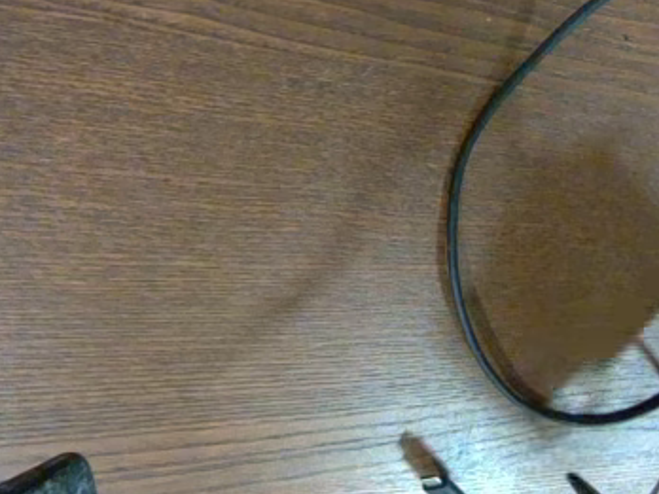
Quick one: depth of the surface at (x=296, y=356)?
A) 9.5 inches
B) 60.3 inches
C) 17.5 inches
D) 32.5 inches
A

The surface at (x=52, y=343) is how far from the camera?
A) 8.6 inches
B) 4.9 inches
A

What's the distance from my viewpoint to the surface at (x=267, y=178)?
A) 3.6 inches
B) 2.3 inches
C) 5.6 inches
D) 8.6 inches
D

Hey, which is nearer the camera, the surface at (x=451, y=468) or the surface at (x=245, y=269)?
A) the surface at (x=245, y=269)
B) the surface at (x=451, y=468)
A

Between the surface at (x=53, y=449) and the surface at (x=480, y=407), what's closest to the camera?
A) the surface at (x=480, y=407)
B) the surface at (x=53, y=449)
B

